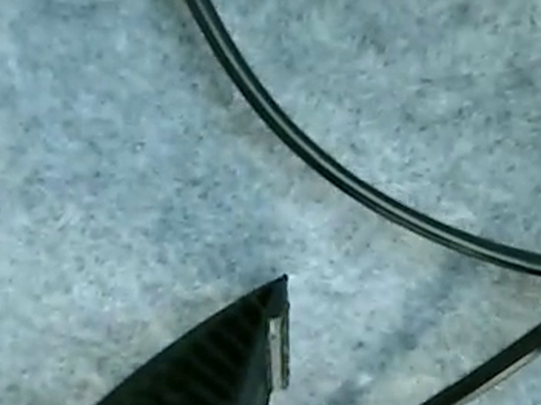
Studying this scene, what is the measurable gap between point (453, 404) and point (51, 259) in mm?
76

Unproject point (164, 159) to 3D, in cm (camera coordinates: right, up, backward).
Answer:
(-1.8, 0.7, -11.8)

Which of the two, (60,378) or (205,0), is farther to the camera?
(60,378)

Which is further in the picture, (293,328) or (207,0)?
(293,328)

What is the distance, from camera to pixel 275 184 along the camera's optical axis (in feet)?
0.393

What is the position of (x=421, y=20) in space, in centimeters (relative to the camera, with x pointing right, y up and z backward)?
(2.4, 2.9, -11.2)

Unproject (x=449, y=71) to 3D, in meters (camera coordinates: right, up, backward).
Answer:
(0.030, 0.022, -0.114)

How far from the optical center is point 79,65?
11.4 centimetres

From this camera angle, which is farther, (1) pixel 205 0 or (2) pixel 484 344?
(2) pixel 484 344

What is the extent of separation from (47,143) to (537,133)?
0.082m

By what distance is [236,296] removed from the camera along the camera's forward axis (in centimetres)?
12.6

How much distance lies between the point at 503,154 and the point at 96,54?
7.0 centimetres

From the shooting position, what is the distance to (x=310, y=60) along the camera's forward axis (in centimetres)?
11.4

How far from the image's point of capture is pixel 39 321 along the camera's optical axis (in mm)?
127

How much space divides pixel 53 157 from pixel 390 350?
0.226ft

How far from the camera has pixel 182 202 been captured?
0.121 metres

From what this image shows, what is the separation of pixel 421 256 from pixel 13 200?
0.232ft

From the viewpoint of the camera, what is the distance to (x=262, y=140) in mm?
118

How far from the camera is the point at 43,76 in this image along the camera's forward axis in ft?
0.374

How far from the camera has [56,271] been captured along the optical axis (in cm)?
12.4
